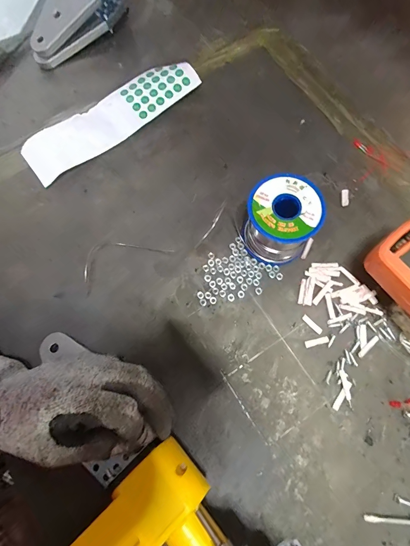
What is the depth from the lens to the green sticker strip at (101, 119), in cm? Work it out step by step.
Opposite edges: (30, 167), (194, 68)
Real span across the view: about 22.5 cm
Span in the image = sqrt((194 - 30)^2 + (167 - 68)^2) = 192 px
Focal length: about 310 px
Depth = focal length * real span / span in the image = 310 * 22.5 / 192 = 36.3 cm
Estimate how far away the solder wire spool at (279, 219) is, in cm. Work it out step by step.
Opposite edges: (281, 173), (281, 265)
Real span across the view: about 8.8 cm
Span in the image = 265 - 173 = 92 px
Depth = focal length * real span / span in the image = 310 * 8.8 / 92 = 29.7 cm
